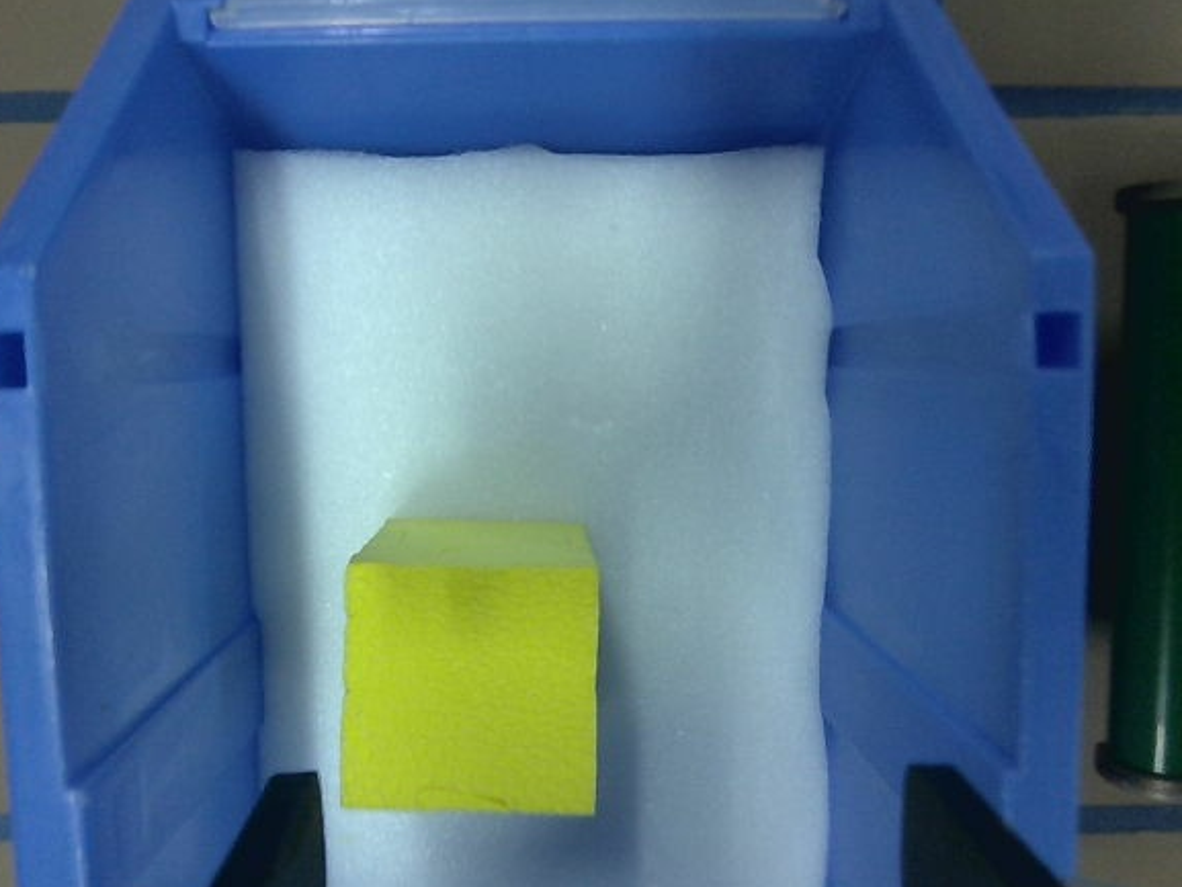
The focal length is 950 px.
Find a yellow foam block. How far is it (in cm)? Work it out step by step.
Position in the image: (474, 615)
Endpoints: (346, 663), (594, 669)
Size in the image = √((594 − 346)² + (669 − 663)²) = 248 px
Physical size ≈ 5.7 cm
Depth = focal length × physical size / size in the image = 950 × 5.7 / 248 = 21.8 cm
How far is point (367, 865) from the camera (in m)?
0.283
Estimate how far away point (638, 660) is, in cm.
27.9
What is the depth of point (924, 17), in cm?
22.3
